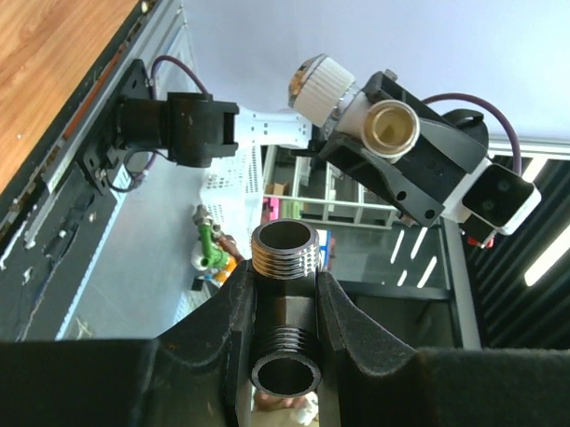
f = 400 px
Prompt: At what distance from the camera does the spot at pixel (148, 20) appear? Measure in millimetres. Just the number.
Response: 597

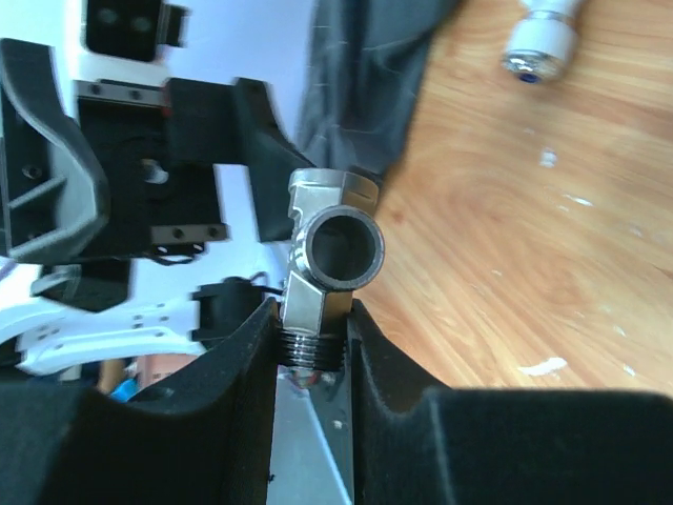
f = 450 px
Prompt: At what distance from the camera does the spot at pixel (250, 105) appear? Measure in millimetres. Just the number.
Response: 262

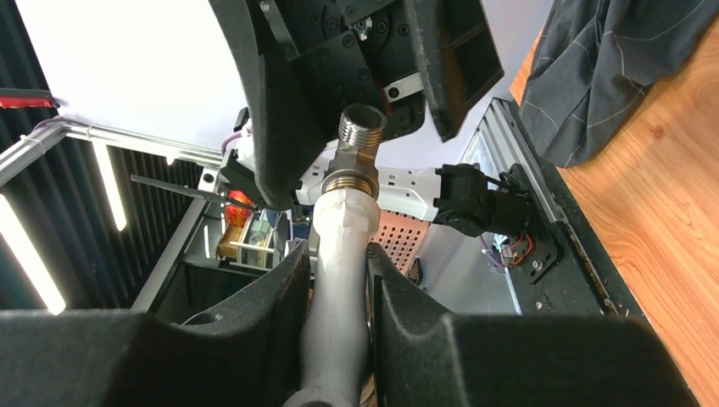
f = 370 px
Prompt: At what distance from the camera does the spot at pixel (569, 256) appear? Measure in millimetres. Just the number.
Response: 441

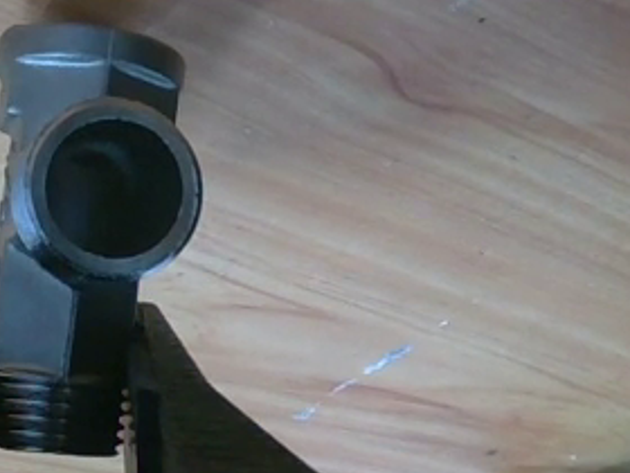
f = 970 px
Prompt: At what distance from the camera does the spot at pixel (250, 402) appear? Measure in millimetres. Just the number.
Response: 248

